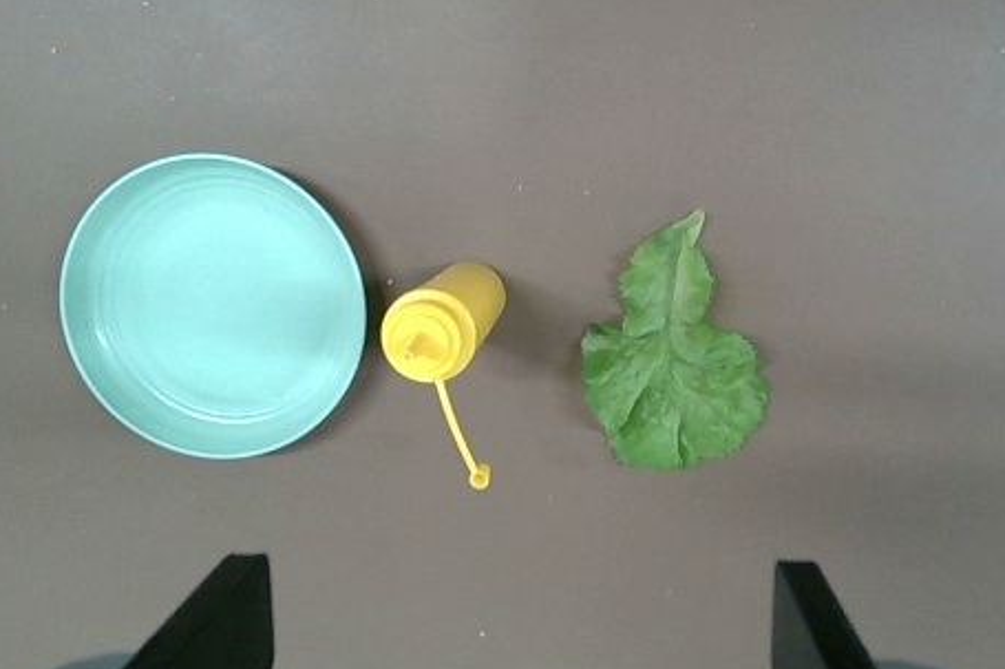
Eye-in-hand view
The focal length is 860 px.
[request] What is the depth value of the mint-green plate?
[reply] About 56 centimeters
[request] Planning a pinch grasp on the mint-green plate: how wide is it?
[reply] About 20 centimeters
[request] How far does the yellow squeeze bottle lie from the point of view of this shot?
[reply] About 41 centimeters
